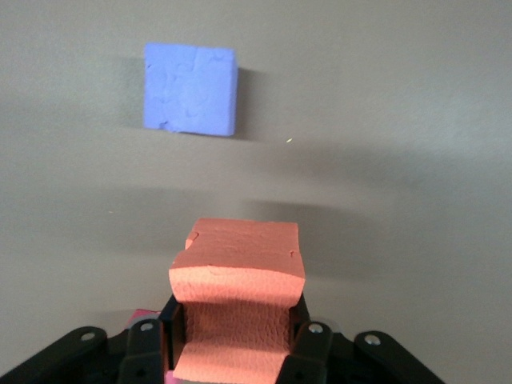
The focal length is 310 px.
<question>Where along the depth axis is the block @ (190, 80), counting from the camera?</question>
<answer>Its depth is about 21.6 centimeters.</answer>
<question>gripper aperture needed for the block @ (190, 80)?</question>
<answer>I'd put it at 6.4 centimeters.</answer>
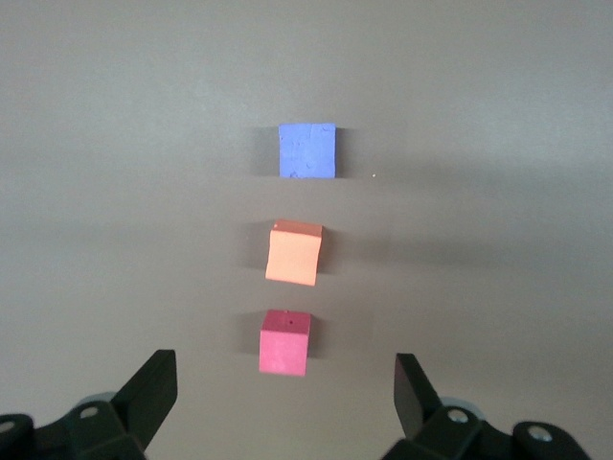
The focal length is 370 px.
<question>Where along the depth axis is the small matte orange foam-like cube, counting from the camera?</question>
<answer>Its depth is about 42.9 centimeters.</answer>
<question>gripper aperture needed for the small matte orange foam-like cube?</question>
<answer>I'd put it at 5.8 centimeters.</answer>
